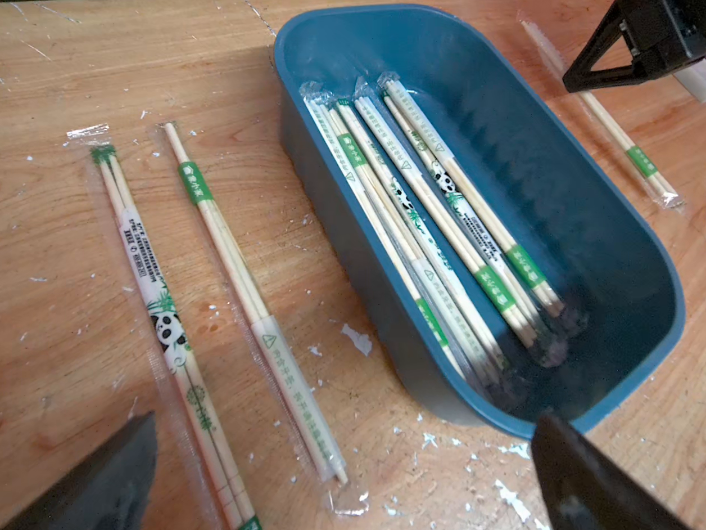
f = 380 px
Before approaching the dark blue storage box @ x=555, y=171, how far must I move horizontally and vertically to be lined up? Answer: Right: 5.6 in / up: 0.0 in.
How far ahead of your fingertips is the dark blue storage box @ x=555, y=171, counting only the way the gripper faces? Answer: 6.9 in.
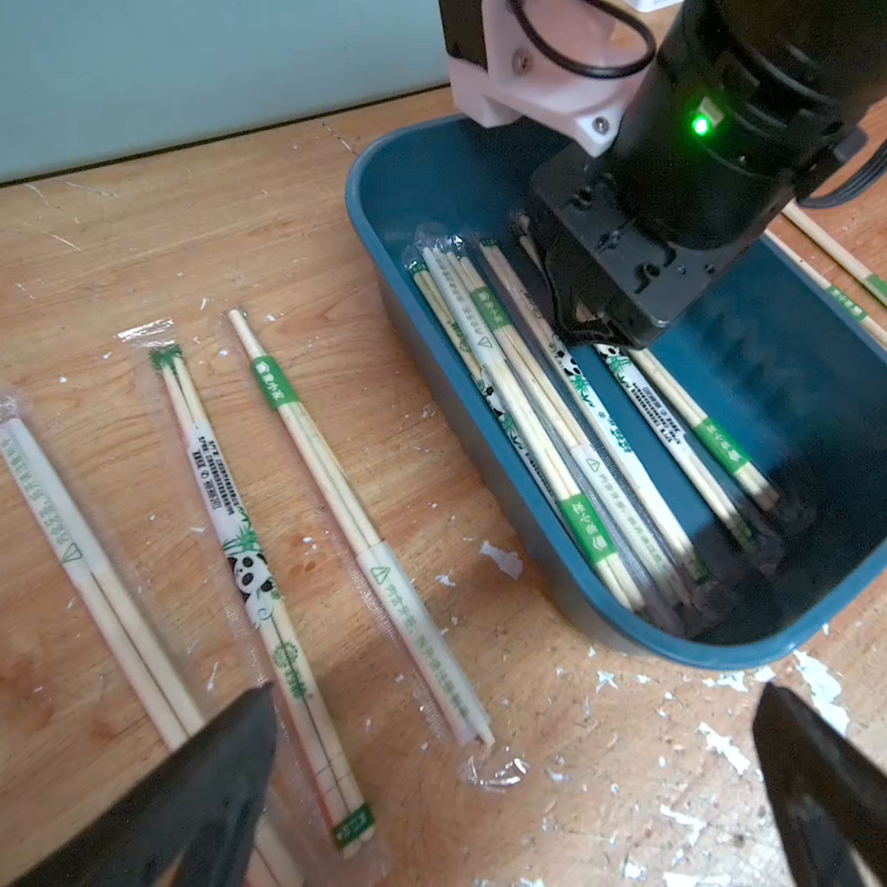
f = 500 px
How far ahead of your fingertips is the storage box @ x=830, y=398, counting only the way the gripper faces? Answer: 5.6 in.
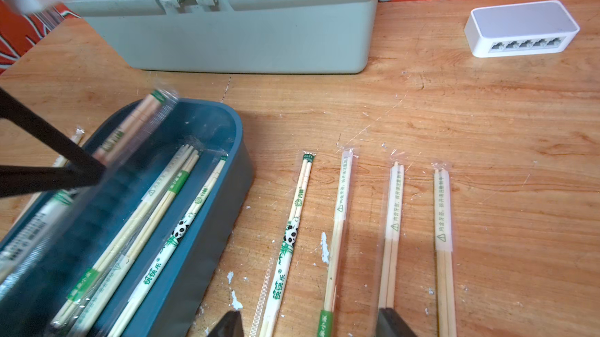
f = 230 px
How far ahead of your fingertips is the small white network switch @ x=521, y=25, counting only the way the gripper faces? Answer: 11.0 in.
